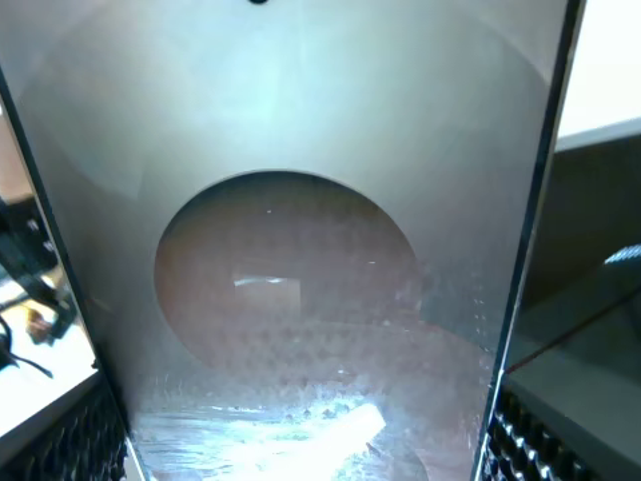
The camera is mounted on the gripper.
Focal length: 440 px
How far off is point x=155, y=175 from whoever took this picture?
Close to 7.3 cm.

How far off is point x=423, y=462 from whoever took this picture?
Close to 9.8 cm.

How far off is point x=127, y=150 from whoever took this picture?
Close to 7.1 cm.

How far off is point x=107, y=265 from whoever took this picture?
Close to 7.9 cm.

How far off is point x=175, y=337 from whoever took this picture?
Close to 8.5 cm.

